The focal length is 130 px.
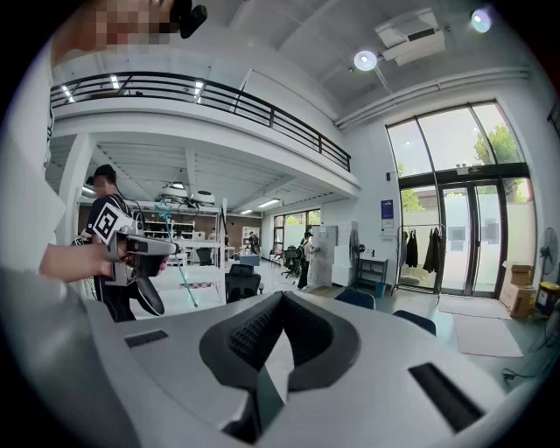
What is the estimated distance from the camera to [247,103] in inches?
81.41

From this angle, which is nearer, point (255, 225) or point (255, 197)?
point (255, 197)

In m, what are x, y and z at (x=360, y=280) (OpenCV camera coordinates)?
(2.279, 1.621, 3.314)

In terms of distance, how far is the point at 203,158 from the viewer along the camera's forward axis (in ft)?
7.986

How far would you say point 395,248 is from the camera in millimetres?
2820

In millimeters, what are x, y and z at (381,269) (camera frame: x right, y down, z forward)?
(2656, 1224, 2951)

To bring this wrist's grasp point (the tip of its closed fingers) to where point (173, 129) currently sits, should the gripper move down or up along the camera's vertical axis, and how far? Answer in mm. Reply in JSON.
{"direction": "up", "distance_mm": 1296}

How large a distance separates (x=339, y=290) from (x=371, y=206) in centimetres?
259.6

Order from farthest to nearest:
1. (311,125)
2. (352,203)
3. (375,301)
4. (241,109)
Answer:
(352,203)
(311,125)
(375,301)
(241,109)

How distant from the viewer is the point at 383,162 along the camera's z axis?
3151mm

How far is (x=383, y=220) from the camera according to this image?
3.135 metres

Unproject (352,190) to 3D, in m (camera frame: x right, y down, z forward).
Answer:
(2.048, -0.994, 3.523)

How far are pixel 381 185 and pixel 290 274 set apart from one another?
449.3 centimetres

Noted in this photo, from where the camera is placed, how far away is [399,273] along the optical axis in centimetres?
276.5

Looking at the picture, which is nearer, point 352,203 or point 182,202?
point 182,202

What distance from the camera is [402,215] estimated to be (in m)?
2.860

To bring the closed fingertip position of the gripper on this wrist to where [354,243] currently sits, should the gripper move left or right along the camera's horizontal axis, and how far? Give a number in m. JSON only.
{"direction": "right", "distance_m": 1.646}

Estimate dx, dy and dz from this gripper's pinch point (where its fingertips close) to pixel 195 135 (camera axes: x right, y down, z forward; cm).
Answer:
(-114.7, -124.6, 127.4)

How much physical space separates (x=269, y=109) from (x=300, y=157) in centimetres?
139.4

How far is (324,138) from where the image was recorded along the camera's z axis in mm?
3309

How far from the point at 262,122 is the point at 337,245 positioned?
12.644ft

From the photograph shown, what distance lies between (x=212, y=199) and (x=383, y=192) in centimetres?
418.9

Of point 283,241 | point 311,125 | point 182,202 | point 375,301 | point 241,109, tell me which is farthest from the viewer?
point 283,241

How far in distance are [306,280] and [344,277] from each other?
1.239 m

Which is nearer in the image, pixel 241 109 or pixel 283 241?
pixel 241 109

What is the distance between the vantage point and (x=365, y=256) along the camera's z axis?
3.337 m

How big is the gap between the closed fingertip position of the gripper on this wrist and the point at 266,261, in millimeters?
7272
